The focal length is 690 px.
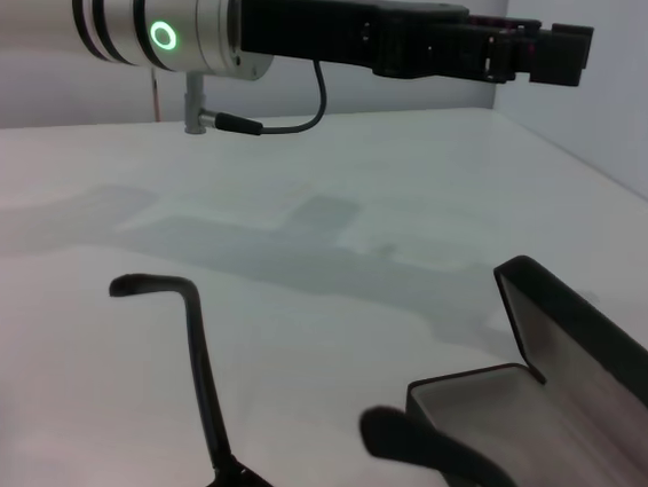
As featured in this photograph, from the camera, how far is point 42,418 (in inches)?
12.84

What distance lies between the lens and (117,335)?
1.259 ft

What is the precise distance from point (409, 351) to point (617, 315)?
13.4 centimetres

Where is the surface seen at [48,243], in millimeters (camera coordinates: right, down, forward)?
(-184, 0, 473)

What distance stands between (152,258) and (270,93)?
31.1 cm

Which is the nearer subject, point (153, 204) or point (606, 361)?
point (606, 361)

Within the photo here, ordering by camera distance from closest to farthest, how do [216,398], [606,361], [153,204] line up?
[606,361], [216,398], [153,204]

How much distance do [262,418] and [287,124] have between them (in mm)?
432

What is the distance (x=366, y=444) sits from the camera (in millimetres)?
314

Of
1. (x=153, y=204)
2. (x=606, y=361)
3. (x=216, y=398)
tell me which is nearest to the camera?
(x=606, y=361)

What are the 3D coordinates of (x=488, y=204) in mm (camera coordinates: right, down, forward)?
(130, -31, 546)

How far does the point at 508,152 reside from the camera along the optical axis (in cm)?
65.7

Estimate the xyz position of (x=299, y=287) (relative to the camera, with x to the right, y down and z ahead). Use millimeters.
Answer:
(-15, 27, 430)

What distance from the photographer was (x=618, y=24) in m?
0.56

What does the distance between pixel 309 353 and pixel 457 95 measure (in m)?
0.48

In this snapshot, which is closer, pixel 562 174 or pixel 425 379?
pixel 425 379

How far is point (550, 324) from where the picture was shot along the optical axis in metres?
0.27

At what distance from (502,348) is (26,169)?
414 mm

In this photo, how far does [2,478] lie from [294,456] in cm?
12.1

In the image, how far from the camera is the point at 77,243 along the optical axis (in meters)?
0.47

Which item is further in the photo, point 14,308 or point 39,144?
point 39,144

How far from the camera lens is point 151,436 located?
318 mm

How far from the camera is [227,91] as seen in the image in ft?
2.30
